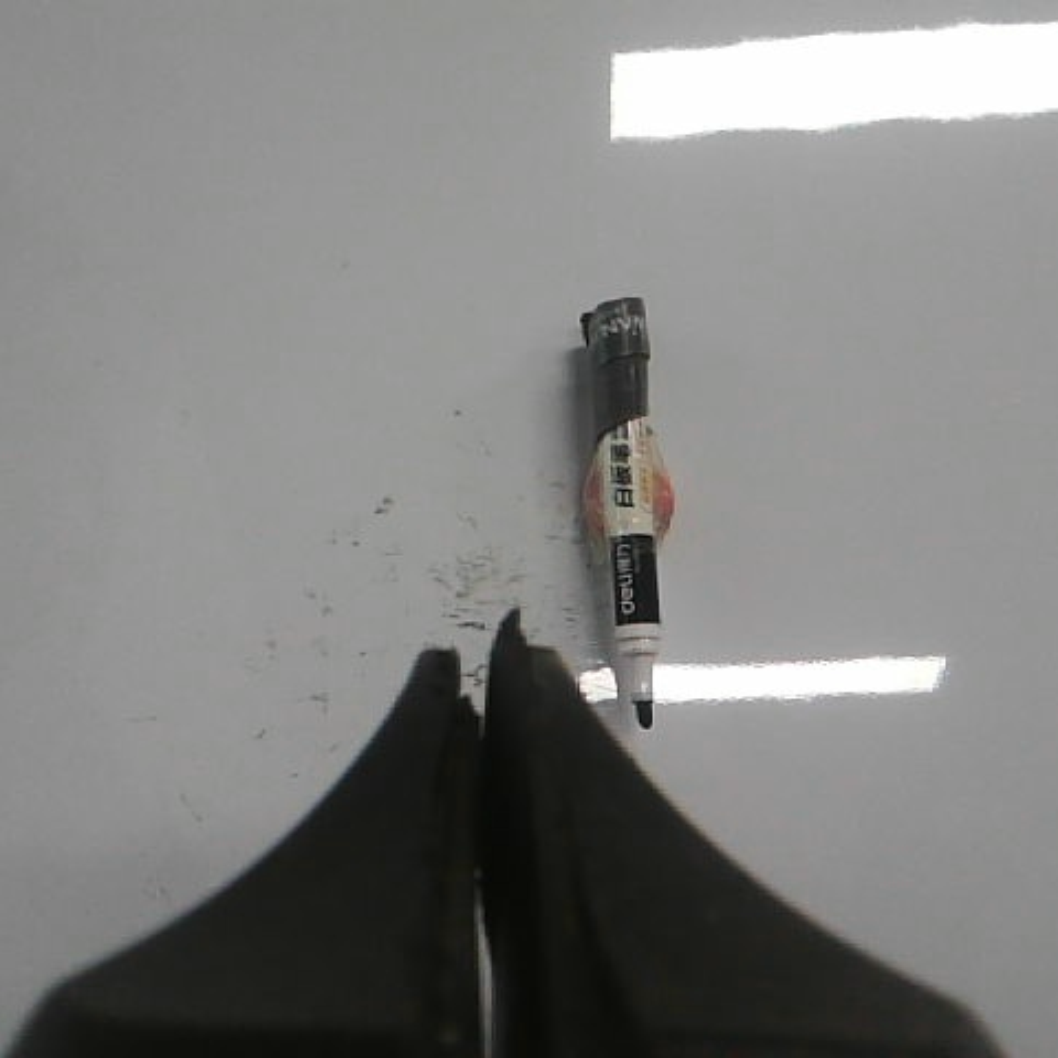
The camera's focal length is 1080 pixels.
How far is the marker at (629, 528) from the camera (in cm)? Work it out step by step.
Physical span ≈ 12.8 cm
Edge pixels: (624, 298), (634, 706)
Span in the image = √((634 − 624)² + (706 − 298)²) = 408 px
Distance = focal length × physical span ÷ span in the image = 1080 × 12.8 ÷ 408 = 33.9 cm
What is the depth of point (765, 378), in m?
0.374
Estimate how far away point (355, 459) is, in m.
0.369
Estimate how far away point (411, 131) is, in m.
0.397
